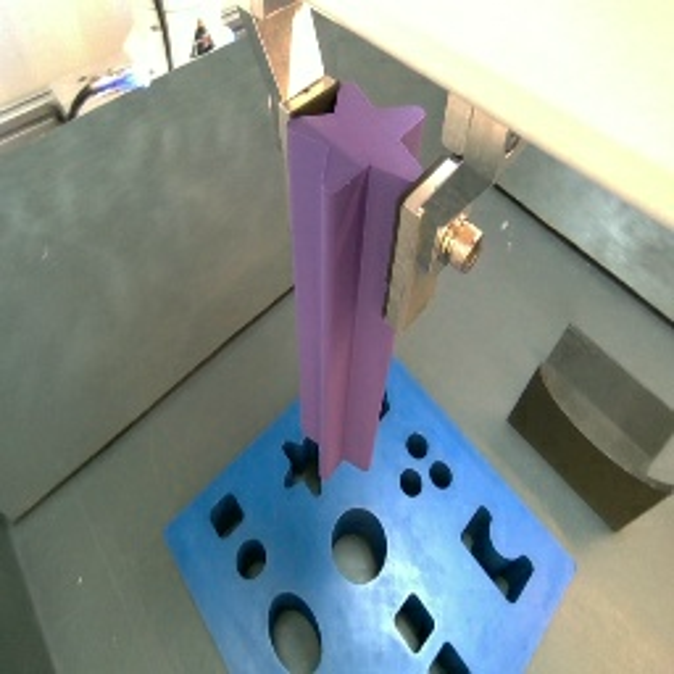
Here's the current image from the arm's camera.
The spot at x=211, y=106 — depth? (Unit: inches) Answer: 17.0 inches
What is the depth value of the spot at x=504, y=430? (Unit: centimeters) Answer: 42.4 centimeters
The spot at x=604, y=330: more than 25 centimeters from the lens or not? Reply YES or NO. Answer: YES
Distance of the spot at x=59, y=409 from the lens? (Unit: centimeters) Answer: 37.2 centimeters
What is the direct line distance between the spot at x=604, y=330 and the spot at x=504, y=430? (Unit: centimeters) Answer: 17.8 centimeters
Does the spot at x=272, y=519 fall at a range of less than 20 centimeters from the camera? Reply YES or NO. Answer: NO
